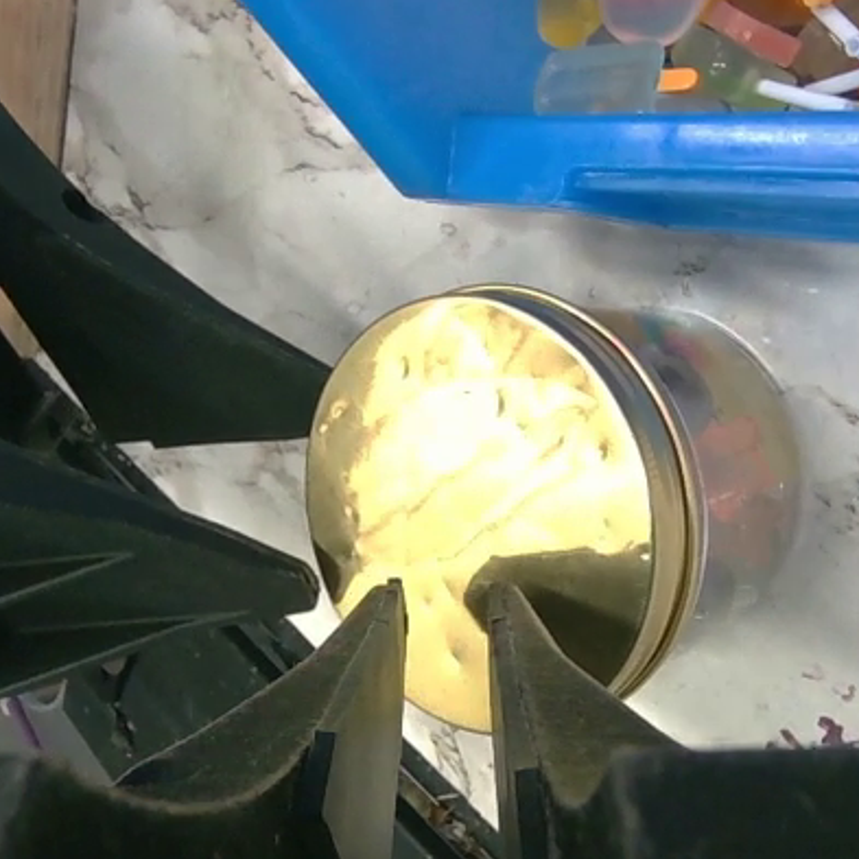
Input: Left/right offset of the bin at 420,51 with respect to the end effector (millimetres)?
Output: left by 4mm
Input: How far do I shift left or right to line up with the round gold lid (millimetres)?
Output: right by 7mm
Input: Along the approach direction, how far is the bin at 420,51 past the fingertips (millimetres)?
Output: ~73mm
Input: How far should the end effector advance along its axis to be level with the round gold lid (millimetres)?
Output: ~19mm
